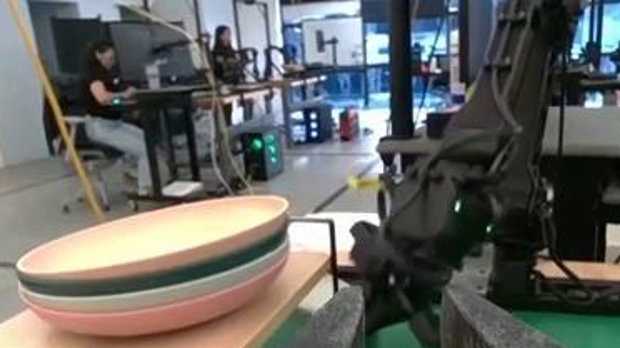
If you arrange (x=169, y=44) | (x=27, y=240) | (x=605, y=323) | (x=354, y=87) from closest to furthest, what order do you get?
1. (x=605, y=323)
2. (x=27, y=240)
3. (x=169, y=44)
4. (x=354, y=87)

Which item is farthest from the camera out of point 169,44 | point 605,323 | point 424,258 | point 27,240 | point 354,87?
point 354,87

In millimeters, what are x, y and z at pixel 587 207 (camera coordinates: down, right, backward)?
(59, 505, -938)

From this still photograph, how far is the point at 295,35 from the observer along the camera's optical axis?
5554 mm

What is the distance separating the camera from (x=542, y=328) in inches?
23.77

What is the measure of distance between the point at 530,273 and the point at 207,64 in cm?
414.0

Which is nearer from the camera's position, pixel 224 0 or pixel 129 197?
pixel 129 197

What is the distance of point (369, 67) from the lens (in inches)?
212.26

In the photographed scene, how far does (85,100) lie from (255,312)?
177.99 inches

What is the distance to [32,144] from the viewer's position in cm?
632.7

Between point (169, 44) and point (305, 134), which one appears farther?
point (305, 134)

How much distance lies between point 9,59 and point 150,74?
2.639m

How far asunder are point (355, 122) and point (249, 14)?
4.969 feet

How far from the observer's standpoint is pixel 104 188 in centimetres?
477.6

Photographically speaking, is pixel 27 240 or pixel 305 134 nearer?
pixel 27 240

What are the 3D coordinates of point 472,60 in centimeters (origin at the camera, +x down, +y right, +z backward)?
(-20.2, 29.3, -96.7)

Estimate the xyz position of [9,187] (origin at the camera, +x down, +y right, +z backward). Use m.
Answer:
(0.142, -2.880, -5.433)

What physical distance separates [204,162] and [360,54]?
6.064 ft

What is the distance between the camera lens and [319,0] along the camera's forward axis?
556.8cm

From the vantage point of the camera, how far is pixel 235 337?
0.357 metres

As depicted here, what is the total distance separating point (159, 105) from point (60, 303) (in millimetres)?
4193

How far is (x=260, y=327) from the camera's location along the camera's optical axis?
1.208 ft

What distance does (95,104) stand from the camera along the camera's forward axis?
4.498 m
